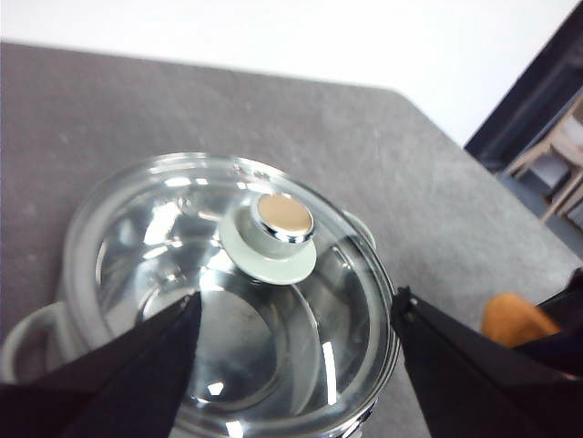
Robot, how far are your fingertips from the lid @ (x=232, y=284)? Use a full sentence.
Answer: The gap between the jaw tips and the lid @ (x=232, y=284) is about 30.5 cm.
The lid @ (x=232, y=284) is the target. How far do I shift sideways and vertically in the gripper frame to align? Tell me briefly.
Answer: It's 6.8 cm to the left and 14.0 cm down.
